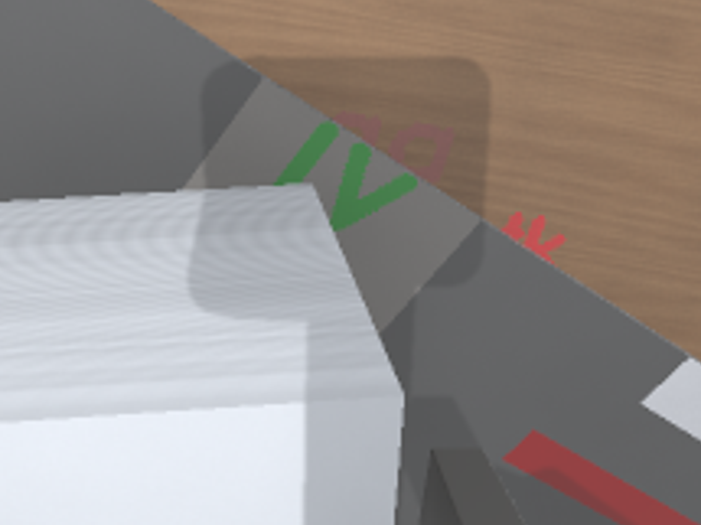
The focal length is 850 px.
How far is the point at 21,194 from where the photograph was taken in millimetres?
152

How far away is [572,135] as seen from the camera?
175 millimetres

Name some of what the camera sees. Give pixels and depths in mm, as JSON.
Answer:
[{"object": "block", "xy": [154, 471], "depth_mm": 109}]

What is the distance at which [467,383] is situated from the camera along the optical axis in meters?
0.197

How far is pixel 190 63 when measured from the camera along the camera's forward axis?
0.147 m

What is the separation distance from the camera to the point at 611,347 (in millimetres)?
200
